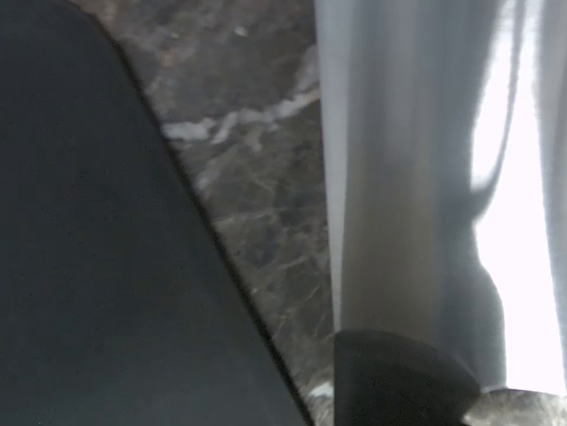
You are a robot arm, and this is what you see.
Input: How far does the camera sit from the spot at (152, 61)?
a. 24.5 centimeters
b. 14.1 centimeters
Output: b
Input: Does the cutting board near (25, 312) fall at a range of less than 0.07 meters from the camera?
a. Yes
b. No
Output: b
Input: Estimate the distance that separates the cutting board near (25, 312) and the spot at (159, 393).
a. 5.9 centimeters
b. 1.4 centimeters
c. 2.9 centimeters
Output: a
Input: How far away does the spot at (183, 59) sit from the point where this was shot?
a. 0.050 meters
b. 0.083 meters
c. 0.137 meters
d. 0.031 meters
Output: c
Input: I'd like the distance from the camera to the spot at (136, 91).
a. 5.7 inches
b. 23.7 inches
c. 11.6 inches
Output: a
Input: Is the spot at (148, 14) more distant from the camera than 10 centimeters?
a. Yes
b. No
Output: a
